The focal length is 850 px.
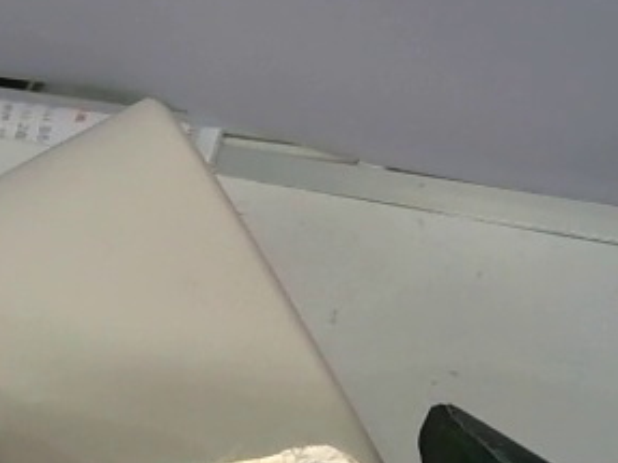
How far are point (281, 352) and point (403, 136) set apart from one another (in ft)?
1.08

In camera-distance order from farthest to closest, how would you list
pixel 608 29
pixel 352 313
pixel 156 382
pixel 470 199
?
pixel 470 199, pixel 352 313, pixel 608 29, pixel 156 382

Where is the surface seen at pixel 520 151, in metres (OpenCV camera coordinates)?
(0.105, -0.039, 0.443)

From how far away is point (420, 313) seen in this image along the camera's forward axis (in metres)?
0.41

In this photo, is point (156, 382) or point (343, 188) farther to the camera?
point (343, 188)

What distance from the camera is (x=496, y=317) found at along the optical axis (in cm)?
41.0

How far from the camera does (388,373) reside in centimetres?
40.1

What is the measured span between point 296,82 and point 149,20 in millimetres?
82

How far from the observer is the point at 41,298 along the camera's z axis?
159 millimetres

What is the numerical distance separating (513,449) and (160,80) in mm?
402

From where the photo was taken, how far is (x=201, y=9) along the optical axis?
0.43 meters

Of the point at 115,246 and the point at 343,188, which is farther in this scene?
the point at 343,188

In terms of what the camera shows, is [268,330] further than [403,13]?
No

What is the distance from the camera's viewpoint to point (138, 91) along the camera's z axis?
506mm

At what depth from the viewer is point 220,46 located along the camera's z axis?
17.60 inches

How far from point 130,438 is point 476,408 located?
0.896 feet

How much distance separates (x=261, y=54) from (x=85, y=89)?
137 mm

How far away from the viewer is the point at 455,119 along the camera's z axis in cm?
43.9

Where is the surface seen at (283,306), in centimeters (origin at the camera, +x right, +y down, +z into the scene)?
(-0.5, 1.4, 15.2)

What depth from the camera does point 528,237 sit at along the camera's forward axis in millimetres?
429

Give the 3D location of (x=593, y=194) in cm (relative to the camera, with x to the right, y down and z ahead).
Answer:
(14.1, -1.7, 44.3)

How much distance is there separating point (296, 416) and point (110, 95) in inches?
16.22

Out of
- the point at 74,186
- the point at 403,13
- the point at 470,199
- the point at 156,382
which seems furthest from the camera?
the point at 470,199
